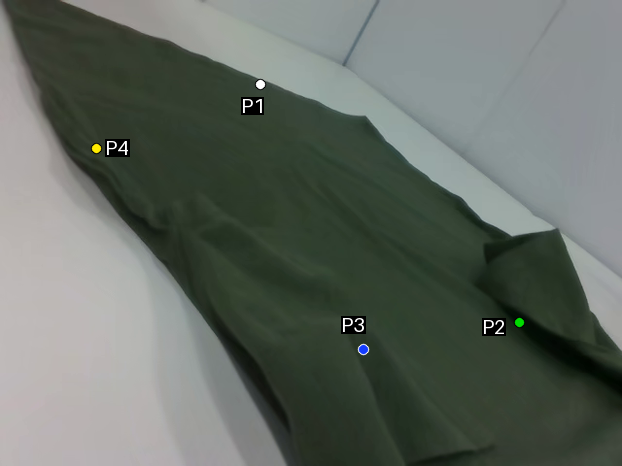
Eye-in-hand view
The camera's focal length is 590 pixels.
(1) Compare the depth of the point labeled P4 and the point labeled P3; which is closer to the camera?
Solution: point labeled P3
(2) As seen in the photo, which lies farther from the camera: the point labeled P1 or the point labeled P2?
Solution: point labeled P1
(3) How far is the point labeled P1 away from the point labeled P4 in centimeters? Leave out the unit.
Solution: 42.4
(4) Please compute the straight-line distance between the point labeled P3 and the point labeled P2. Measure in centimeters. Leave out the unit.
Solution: 25.5
